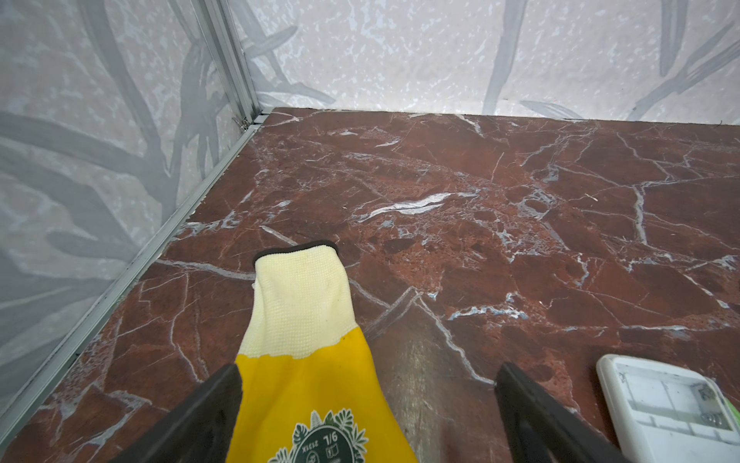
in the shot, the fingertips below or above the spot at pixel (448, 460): Above.
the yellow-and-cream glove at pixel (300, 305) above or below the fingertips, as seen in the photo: Above.
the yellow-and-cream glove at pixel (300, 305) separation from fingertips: 8 cm.
